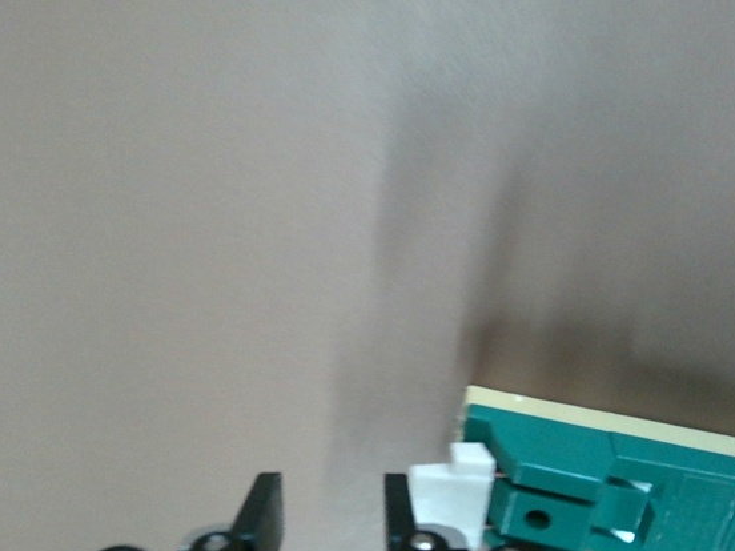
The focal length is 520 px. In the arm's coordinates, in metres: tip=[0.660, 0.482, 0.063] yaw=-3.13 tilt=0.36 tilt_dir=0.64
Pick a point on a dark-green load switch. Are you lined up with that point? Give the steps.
Dark-green load switch: at (627, 499)
Going straight down, the gripper lands at: (379, 417)
Gap right in the image ≈ 0.093 m
Gap up in the image ≈ -0.003 m
Image right, in the arm's axes = (cos(yaw), sin(yaw)) = (cos(-3.13), sin(-3.13)) = (-1.000, -0.012)
Image up, in the arm's axes = (-sin(yaw), cos(yaw)) = (0.012, -1.000)
Move = gap right × image right + gap up × image up = 0.093 × (-1.000, -0.012) + (-0.003) × (0.012, -1.000) = (-0.093, 0.002) m
Goal = tip + move = (0.660, 0.482) + (-0.093, 0.002) = (0.567, 0.484) m
Length of the move = √((-0.093)² + 0.002²) = 0.093 m
Lined up (within 0.02 m)? 0.093 ≥ 0.02, so no
